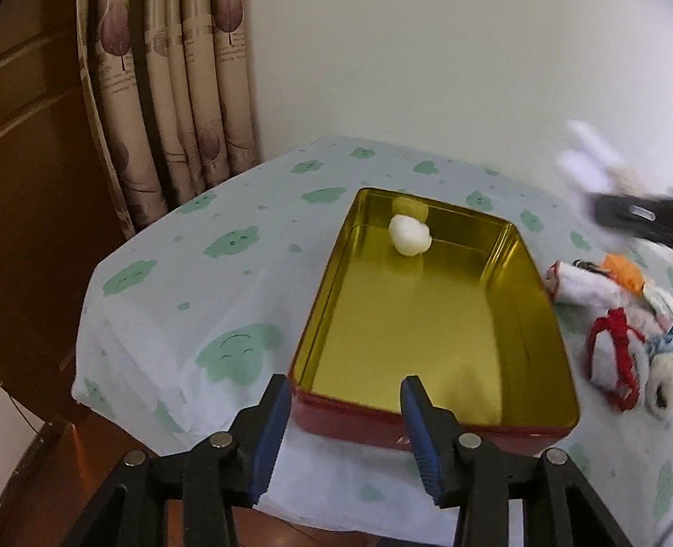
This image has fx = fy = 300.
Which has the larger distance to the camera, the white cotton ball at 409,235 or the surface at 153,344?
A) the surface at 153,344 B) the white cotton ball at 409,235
B)
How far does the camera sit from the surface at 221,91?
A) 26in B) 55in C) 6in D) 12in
A)
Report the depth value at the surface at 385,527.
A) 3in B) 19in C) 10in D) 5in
D)
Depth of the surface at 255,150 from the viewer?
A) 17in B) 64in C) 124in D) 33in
D)
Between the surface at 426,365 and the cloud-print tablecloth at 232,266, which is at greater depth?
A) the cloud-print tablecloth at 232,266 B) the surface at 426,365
A)
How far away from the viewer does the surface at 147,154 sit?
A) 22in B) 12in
A)
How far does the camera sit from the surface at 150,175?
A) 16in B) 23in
B)
